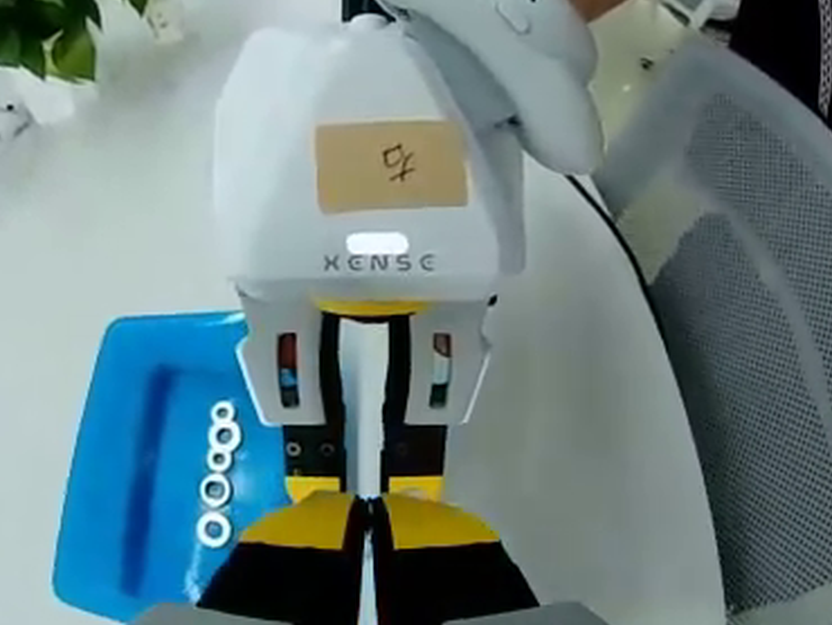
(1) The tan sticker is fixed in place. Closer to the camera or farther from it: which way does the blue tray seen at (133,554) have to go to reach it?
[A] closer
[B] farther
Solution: A
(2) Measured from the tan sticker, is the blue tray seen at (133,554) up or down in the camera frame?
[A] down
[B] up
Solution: A
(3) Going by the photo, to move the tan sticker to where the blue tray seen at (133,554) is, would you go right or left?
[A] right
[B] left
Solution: B
